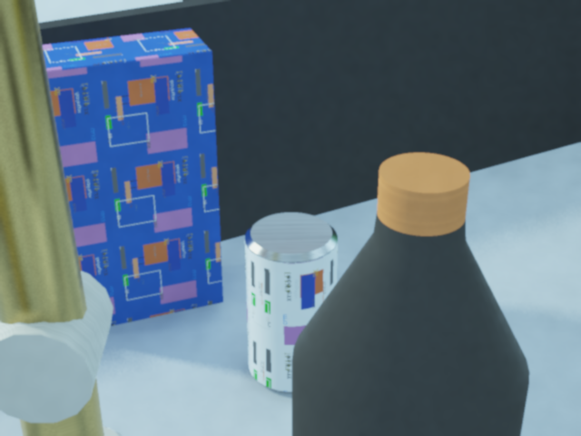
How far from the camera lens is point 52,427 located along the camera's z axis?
51.8cm

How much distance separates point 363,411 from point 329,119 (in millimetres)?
716

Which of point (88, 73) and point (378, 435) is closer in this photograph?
point (378, 435)

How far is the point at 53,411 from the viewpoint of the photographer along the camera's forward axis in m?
0.50

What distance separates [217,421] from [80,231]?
0.594ft

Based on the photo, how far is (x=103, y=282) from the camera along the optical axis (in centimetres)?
72.4

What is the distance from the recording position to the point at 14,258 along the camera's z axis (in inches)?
18.15

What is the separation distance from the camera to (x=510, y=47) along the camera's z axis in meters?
1.08

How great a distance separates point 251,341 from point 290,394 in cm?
5.0

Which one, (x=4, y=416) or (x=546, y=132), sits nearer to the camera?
(x=4, y=416)

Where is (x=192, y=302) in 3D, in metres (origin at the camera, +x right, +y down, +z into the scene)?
(-0.083, 0.071, 0.764)

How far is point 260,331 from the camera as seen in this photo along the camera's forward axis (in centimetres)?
65.2

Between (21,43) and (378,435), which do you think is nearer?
(378,435)

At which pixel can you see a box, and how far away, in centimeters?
(141, 167), 68.9 centimeters

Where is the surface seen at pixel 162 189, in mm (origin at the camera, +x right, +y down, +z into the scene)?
(-100, -22, 704)

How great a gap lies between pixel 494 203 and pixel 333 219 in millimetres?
170

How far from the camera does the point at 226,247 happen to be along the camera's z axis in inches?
33.69

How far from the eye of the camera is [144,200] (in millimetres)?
703
